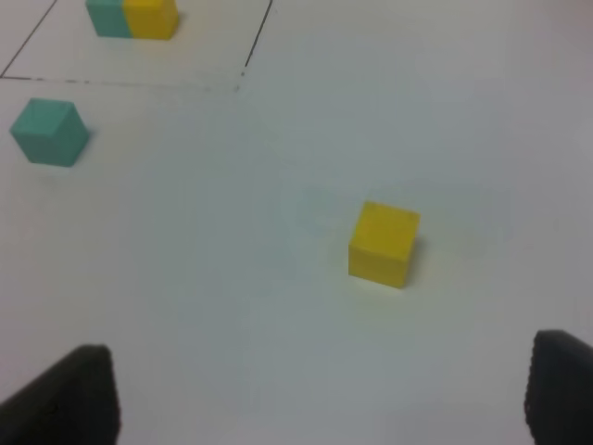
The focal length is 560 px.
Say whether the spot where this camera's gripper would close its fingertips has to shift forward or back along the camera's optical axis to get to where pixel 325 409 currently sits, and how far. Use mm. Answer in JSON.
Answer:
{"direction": "forward", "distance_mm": 219}

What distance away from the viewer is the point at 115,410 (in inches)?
4.67

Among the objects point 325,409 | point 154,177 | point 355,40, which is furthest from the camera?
point 355,40

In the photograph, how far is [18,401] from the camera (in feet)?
0.31

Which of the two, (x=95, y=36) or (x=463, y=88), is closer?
(x=463, y=88)

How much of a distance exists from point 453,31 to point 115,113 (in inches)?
13.33

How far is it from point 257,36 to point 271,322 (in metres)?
0.33

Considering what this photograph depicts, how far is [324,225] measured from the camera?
1.394 feet

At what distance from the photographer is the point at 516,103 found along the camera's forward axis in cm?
49.9

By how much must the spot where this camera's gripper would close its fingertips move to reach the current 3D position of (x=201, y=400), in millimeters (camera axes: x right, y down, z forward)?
(-62, 78, 226)

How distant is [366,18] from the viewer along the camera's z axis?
1.940 ft

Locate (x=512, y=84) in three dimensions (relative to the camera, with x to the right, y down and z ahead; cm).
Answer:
(19.4, -12.5, 51.5)

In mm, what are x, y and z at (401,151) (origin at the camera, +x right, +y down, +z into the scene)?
(86, -60, 470)

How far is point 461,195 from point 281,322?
0.571 ft

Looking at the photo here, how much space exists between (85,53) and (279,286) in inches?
13.60

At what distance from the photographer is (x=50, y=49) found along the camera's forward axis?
58.2 centimetres

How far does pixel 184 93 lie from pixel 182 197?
0.424 ft

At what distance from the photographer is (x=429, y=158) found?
463 mm

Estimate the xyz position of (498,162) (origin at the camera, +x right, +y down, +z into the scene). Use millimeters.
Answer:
(160, -49, 457)

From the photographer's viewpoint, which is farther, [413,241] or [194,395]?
[413,241]

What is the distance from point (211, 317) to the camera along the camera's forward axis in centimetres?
38.1

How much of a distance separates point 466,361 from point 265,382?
0.13 m

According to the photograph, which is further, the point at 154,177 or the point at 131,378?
the point at 154,177

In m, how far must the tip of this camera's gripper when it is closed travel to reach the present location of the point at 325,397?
0.24

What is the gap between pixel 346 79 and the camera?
1.744ft

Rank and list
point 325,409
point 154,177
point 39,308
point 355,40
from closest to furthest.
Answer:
point 325,409
point 39,308
point 154,177
point 355,40

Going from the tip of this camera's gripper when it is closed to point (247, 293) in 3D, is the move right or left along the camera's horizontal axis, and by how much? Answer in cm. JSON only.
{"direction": "left", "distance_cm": 3.8}
